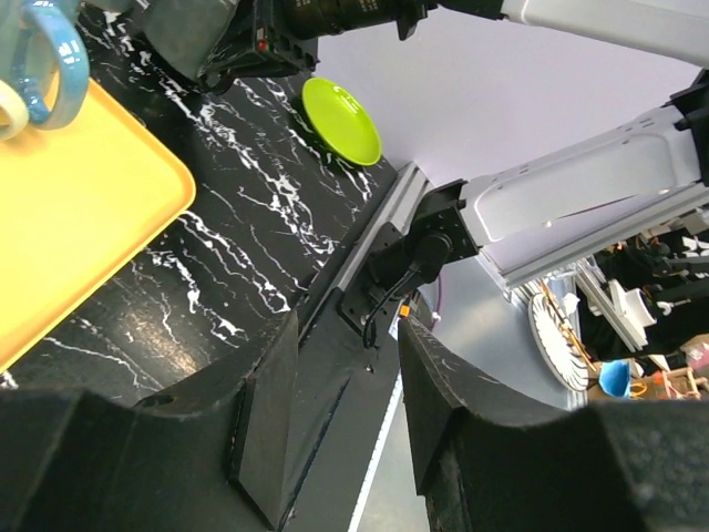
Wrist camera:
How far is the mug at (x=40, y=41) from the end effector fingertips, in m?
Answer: approx 0.292 metres
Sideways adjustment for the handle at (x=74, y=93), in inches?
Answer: 7.2 inches left or so.
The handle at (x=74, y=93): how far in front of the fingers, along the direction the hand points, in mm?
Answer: Still 185 millimetres.
